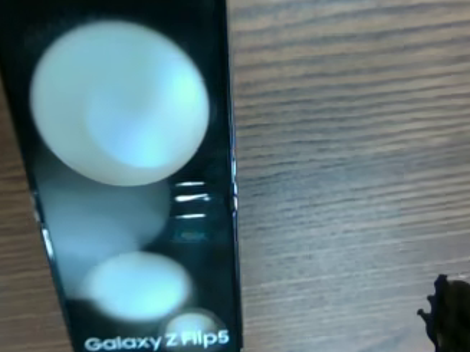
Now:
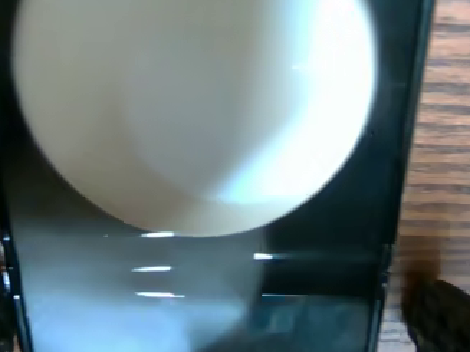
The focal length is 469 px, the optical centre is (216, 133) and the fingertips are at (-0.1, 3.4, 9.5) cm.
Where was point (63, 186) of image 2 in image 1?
[62, 164]
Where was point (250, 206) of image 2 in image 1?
[158, 168]
